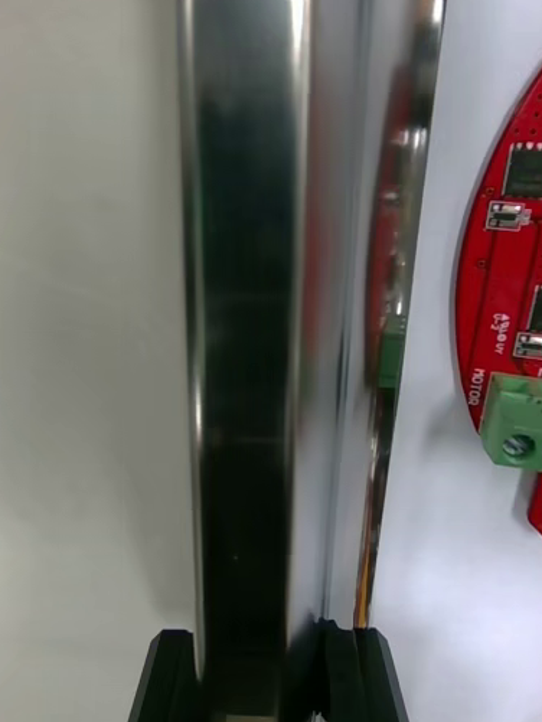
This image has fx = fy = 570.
What depth does the camera see the spot at (162, 3) at? Measure in millimetres. Answer in JSON.

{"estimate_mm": 74}

How far into the scene is the spot at (178, 211), counting from the camera? Measure in millimetres. Answer in JSON.

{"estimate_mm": 83}

The spot at (451, 458) is how far from the camera? Measure in millimetres. Answer in JSON.

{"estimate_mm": 93}

If you measured straight from the spot at (451, 458) to the spot at (69, 25) with a ruler, what would you get? Measure in millimetres. Answer in JSON.

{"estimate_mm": 85}

Judging by depth only, is the spot at (438, 36) nearer to the viewer than the spot at (397, 572)? Answer in JSON.

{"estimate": true}

Estimate the camera's range to the spot at (69, 25). Measure in millimetres. Answer in JSON.

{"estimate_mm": 75}

Looking at this photo, what's the depth of the spot at (26, 398)? Measure in millimetres. Answer in JSON.

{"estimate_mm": 96}

If you stretched a string from the spot at (162, 3) straight to the spot at (178, 211), how long would it be? Measure in millimetres. Answer in JSON.

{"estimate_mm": 26}

